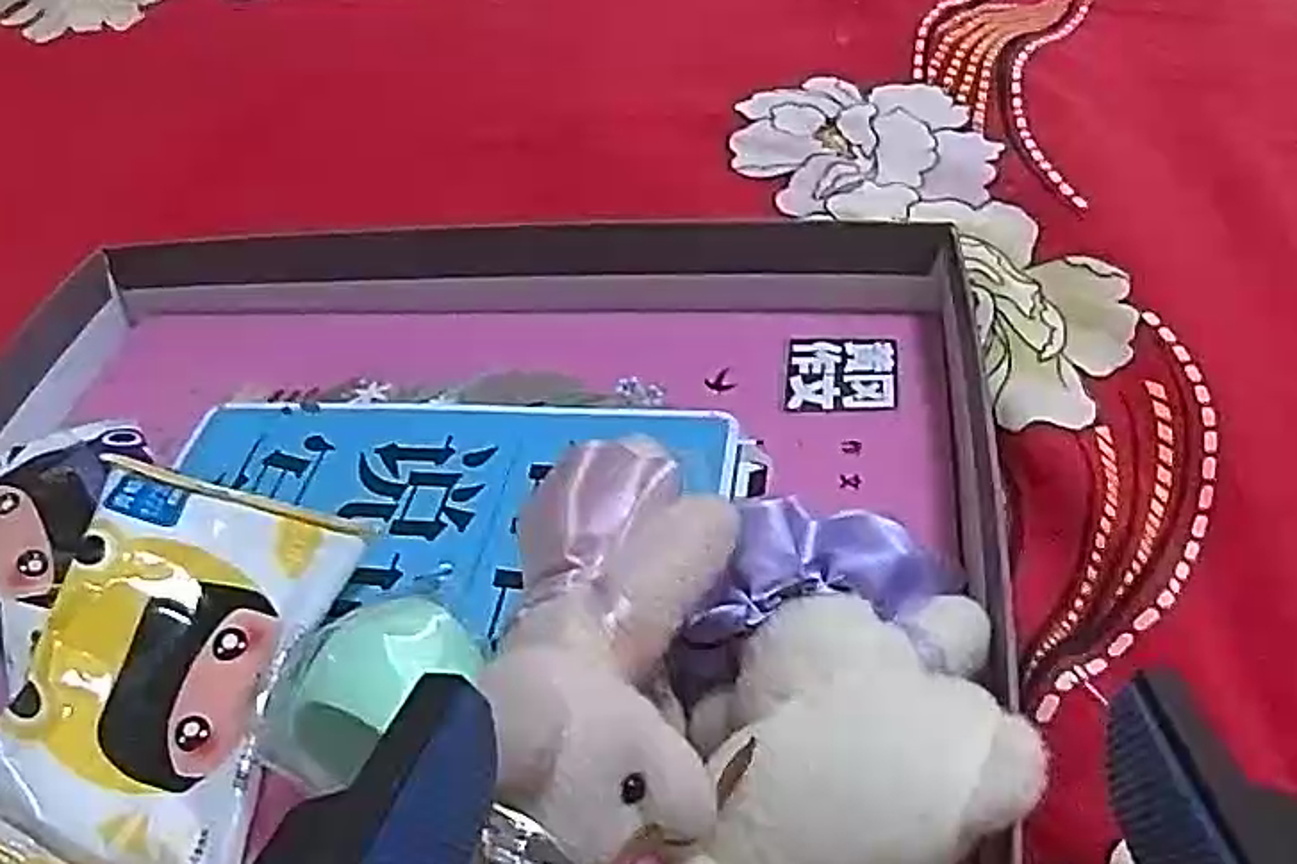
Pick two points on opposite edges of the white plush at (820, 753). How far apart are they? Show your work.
Physical size ≈ 5.1 cm
Endpoints: (710, 771), (1026, 722)
Size in the image = √((1026 - 710)² + (771 - 722)²) = 320 px
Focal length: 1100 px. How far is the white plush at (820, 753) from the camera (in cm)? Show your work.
Distance from the camera = focal length × physical size / size in the image = 1100 × 5.1 / 320 = 17.5 cm
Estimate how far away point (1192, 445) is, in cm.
28.4
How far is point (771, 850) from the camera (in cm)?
15.9
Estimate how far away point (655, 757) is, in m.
0.16
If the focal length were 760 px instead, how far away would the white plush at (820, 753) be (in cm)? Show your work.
Distance from the camera = focal length × physical size / size in the image = 760 × 5.1 / 320 = 12.1 cm
